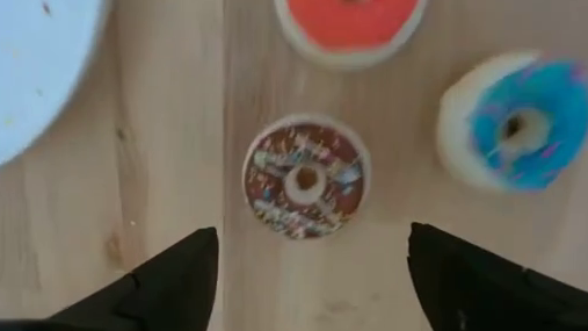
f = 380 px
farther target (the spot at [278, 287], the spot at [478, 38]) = spot at [278, 287]
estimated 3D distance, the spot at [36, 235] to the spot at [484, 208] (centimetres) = 20.8
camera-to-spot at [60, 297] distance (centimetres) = 18.9
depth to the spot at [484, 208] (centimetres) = 16.0
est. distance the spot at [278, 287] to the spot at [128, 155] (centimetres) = 9.3
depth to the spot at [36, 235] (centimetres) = 17.8
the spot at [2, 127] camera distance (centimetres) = 14.6
